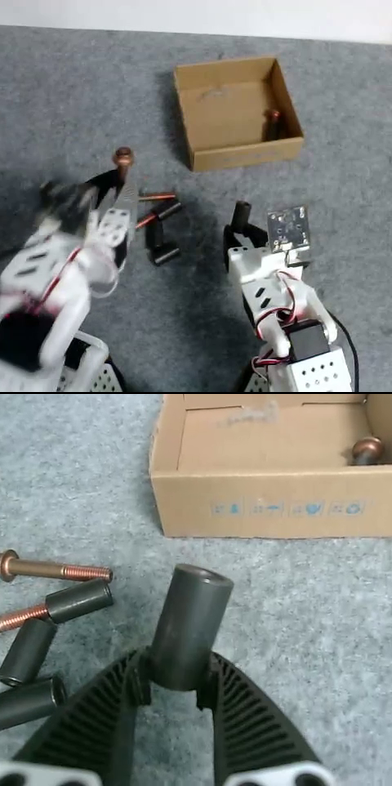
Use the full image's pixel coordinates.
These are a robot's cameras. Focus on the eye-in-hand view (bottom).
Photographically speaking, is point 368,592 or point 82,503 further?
point 82,503

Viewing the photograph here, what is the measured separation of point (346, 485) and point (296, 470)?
0.094 ft

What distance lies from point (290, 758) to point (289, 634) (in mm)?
120

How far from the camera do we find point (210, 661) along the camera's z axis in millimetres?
118

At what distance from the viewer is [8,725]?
0.586 feet

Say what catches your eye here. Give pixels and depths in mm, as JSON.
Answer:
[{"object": "box", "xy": [292, 505], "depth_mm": 211}, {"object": "bare bolt", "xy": [48, 568], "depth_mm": 226}, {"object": "sleeve", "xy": [187, 626], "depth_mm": 110}]

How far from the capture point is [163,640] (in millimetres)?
112

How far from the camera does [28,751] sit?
77mm

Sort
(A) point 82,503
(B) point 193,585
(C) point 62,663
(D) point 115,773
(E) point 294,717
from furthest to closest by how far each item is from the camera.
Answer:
(A) point 82,503
(C) point 62,663
(E) point 294,717
(B) point 193,585
(D) point 115,773

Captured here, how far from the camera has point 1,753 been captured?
178 millimetres

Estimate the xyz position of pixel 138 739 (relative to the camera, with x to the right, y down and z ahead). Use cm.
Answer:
(-2.7, 7.0, 17.4)

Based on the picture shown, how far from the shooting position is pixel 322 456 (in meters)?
0.28

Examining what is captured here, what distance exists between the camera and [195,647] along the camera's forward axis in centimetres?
11.1

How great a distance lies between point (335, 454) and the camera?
0.905 ft

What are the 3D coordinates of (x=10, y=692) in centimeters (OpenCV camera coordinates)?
(-9.0, 5.0, 18.1)

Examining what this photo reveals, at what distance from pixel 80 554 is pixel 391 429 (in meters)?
0.23

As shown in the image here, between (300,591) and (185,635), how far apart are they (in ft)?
0.39

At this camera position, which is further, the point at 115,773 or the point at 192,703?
the point at 192,703
